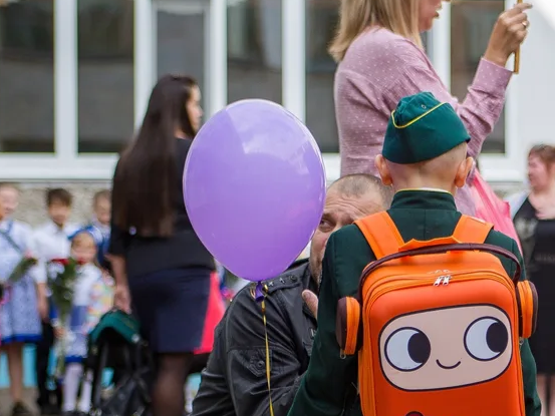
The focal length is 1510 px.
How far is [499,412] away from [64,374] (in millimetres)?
9890

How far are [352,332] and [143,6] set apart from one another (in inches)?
541

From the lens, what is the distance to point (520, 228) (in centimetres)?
1040

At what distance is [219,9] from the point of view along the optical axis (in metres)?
16.6

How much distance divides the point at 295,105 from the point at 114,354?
8918 mm

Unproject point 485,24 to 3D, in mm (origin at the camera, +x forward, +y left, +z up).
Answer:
(16643, -2293, 2026)

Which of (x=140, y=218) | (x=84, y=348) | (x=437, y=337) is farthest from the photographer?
(x=84, y=348)

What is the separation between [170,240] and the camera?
7.40 meters

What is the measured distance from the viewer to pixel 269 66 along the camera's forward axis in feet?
54.9

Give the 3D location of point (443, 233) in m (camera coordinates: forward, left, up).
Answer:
(3.28, -0.36, -0.05)

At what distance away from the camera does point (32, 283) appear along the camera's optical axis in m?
12.9

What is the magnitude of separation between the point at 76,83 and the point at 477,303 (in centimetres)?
1378

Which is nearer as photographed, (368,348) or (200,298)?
(368,348)

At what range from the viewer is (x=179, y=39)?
16707mm

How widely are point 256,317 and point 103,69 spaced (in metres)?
13.0

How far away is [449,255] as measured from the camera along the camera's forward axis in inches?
127

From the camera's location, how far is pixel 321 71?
16.7 m

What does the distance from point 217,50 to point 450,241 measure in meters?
13.5

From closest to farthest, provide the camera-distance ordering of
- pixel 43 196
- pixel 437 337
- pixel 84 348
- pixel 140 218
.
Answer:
1. pixel 437 337
2. pixel 140 218
3. pixel 84 348
4. pixel 43 196

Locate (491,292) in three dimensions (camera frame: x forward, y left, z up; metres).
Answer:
(3.18, -0.45, -0.18)

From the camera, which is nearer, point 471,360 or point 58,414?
point 471,360

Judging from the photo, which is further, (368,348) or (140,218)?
(140,218)

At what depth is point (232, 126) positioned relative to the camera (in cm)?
364
